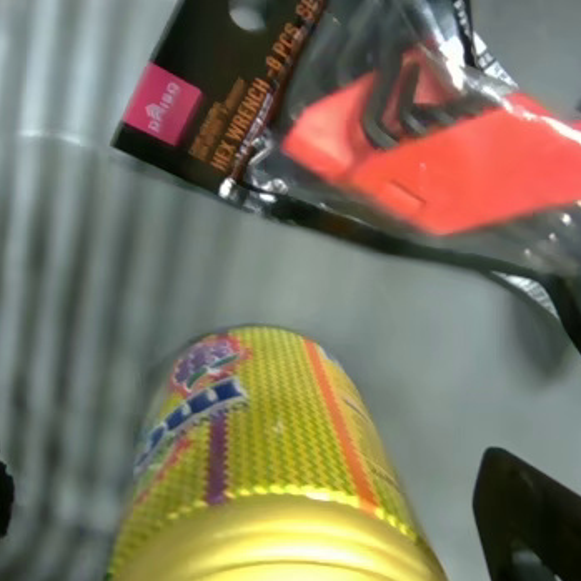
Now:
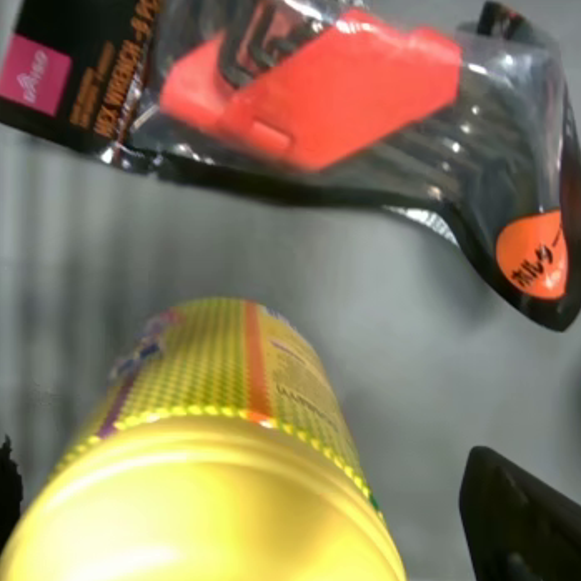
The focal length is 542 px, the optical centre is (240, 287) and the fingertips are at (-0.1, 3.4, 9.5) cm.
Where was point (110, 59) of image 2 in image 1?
[239, 94]
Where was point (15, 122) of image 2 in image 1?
[135, 150]
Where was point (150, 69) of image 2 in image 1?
[279, 109]
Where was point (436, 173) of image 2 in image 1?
[557, 252]
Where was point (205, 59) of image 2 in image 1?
[340, 108]
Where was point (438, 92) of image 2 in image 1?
out of view
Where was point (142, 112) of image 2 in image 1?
[261, 150]
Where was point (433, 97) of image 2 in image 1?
out of view
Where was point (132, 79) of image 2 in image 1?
[257, 115]
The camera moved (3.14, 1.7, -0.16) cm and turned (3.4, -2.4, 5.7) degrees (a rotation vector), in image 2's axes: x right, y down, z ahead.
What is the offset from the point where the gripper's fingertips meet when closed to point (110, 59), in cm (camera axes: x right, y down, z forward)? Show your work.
Same point in image 1: (239, 94)
Lens distortion: small
With the camera's turn undone = (239, 94) rotated by (-3.4, 2.4, -5.7) degrees = (244, 129)
Shift in x = 244 − 110 = 134 px
Pixels from centre = 244 − 240 = 4 px
Depth = (focal length × move right − pixels from centre × move ahead) ÷ shift = (542 × 3.14 − 4 × (-0.16)) ÷ 134 = (1701.88 − (-0.64)) ÷ 134 = 1702.52 ÷ 134 = 12.7 cm
Right of the camera = (x − centre x) × depth ÷ focal length = (110 − 240) × 12.7 ÷ 542 = -3.0 cm
Down from the camera = (y − centre y) × depth ÷ focal length = (59 − 287) × 12.7 ÷ 542 = -5.3 cm
From the fingertips = (right, down, depth) − fingertips = (-3.0, -5.3, 12.7) − (-0.1, 3.4, 9.5) = (-2.9, -8.7, 3.2) cm
Between the fingers? no
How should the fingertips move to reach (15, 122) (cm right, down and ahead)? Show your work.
Same point in image 1: (135, 150)
Lens distortion: small
With the camera's turn undone = (135, 150) rotated by (-3.4, 2.4, -5.7) degrees = (148, 194)
Shift in x = 148 − 15 = 133 px
Pixels from centre = 148 − 240 = -92 px
Depth = (focal length × move right − pixels from centre × move ahead) ÷ shift = (542 × 3.14 − (-92) × (-0.16)) ÷ 133 = (1701.88 − 14.72) ÷ 133 = 1687.16 ÷ 133 = 12.7 cm
Right of the camera = (x − centre x) × depth ÷ focal length = (15 − 240) × 12.7 ÷ 542 = -5.3 cm
Down from the camera = (y − centre y) × depth ÷ focal length = (122 − 287) × 12.7 ÷ 542 = -3.9 cm
From the fingertips = (right, down, depth) − fingertips = (-5.3, -3.9, 12.7) − (-0.1, 3.4, 9.5) = (-5.2, -7.3, 3.2) cm
Between the fingers? no
